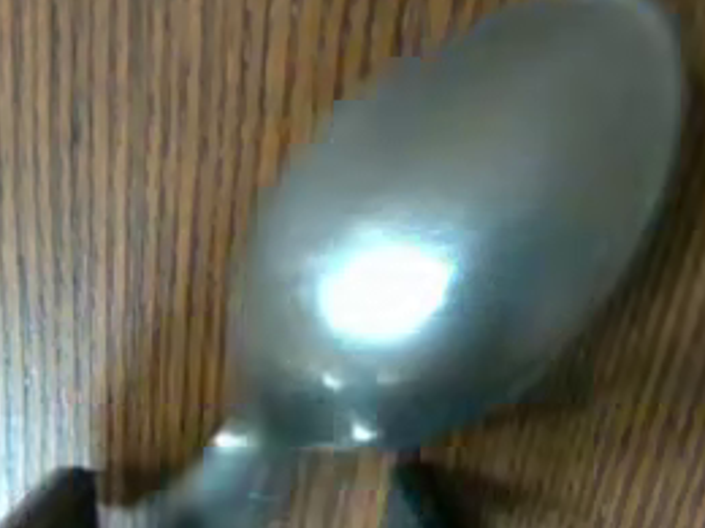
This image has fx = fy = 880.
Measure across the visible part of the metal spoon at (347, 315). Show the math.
Physical size ≈ 2.8 cm
Endpoints: (252, 237), (474, 419)
Apparent size = √((474 − 252)² + (419 − 237)²) = 287 px
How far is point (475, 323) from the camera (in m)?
0.079
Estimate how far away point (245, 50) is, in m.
0.080
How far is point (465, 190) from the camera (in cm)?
7.5
